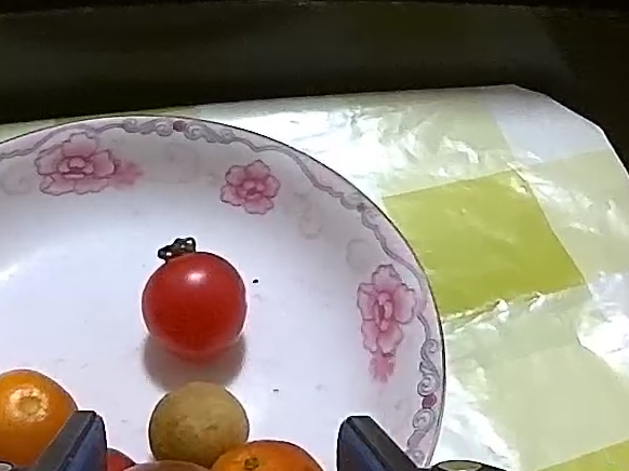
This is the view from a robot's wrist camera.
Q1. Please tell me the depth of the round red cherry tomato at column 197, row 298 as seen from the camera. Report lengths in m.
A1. about 0.217 meters

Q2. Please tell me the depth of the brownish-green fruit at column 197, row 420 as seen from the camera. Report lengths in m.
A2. about 0.193 meters

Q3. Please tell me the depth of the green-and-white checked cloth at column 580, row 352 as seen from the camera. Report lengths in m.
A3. about 0.228 meters

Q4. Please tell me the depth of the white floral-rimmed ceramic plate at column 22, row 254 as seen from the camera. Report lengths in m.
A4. about 0.256 meters

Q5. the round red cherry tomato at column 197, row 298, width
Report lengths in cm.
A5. about 2.9 centimeters

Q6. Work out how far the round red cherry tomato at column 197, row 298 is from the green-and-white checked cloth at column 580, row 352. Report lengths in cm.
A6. about 11.9 centimeters

